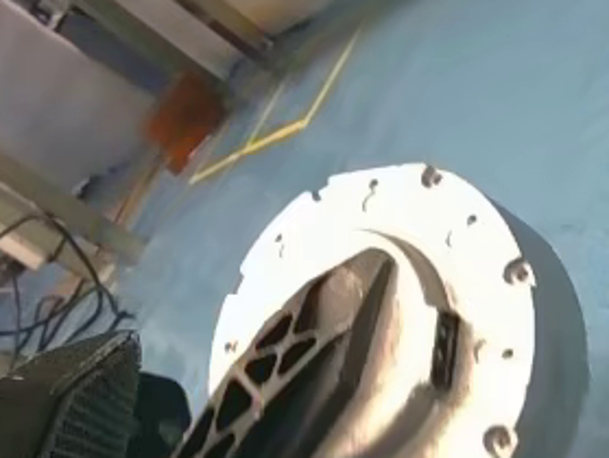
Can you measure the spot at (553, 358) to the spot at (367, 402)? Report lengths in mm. Roughly 35 millimetres in a straight line.
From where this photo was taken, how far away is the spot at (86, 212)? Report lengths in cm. It's about 97.3 centimetres away.
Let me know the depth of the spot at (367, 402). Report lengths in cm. Close to 16.1 centimetres.
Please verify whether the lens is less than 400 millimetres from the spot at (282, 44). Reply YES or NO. NO
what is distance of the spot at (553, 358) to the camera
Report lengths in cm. It's roughly 15.0 centimetres from the lens.
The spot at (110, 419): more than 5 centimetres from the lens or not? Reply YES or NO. YES
